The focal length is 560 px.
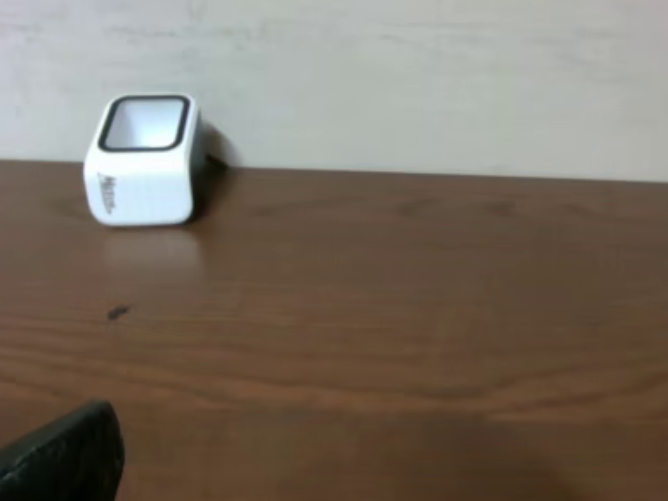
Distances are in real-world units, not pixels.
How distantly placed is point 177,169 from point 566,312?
13.15 inches

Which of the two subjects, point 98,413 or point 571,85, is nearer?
point 98,413

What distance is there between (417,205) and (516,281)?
0.148 m

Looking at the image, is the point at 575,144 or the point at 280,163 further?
the point at 280,163

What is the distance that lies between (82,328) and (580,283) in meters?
0.359

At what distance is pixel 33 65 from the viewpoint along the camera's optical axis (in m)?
0.610

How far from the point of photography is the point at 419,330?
37.8cm

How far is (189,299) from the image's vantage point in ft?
1.387

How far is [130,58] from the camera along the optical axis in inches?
23.27

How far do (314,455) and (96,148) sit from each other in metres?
0.343

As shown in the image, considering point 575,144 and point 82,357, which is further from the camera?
point 575,144

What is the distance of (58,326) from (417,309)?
0.244 metres

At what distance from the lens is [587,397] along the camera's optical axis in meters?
0.316

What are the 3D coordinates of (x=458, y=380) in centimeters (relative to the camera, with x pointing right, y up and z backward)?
(7.6, -7.9, -33.5)

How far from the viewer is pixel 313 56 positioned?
22.15 inches

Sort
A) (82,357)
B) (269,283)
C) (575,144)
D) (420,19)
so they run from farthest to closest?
(575,144) > (420,19) > (269,283) > (82,357)

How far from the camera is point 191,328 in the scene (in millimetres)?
392

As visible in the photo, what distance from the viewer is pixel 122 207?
19.94 inches

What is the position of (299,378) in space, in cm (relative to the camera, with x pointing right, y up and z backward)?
(-2.0, -7.8, -34.5)

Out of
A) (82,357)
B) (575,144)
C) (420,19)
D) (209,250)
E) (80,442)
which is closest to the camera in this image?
(80,442)

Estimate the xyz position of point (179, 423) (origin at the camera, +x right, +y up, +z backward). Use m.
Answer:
(-0.083, -0.095, -0.320)

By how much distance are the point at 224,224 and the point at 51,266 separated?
139 mm

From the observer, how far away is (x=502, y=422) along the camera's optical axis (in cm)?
30.6
